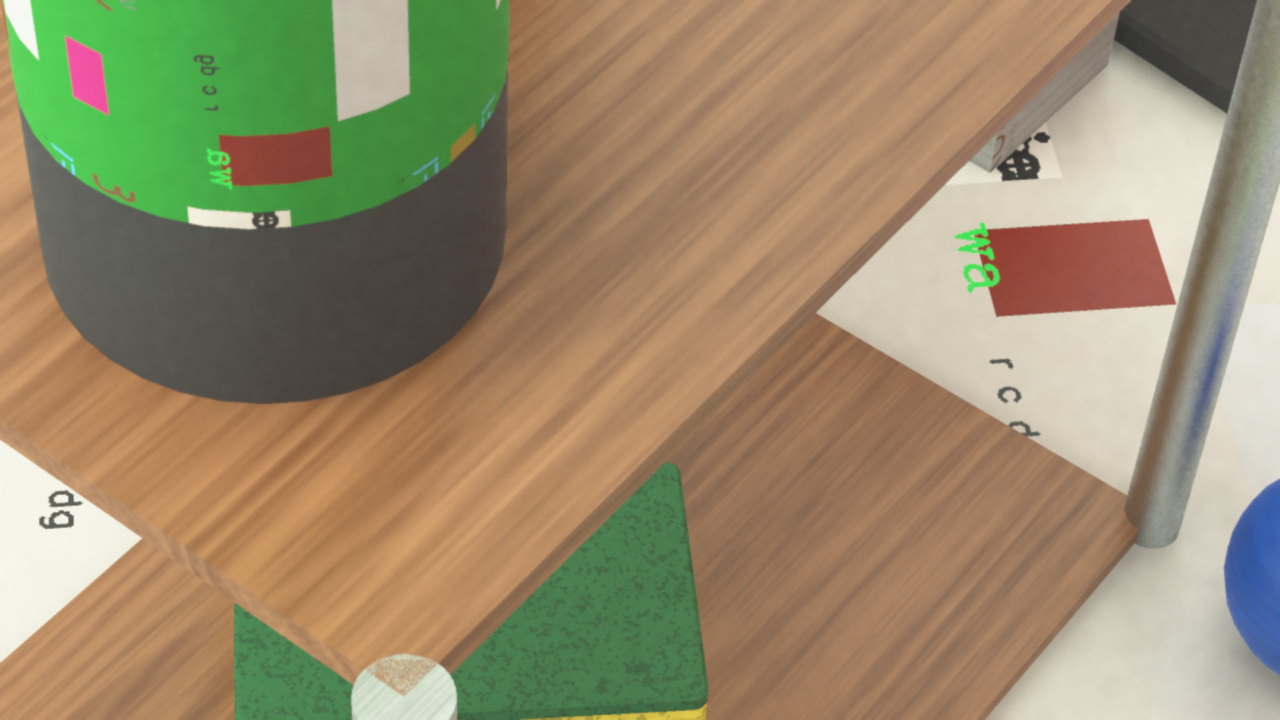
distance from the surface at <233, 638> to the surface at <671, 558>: 11 cm.
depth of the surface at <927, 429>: 79 cm.
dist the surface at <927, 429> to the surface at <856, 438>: 2 cm.
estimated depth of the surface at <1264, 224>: 69 cm.
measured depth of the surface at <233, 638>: 74 cm.
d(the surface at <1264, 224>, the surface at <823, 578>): 15 cm.
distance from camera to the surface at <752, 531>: 76 cm.
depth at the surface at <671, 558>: 72 cm.
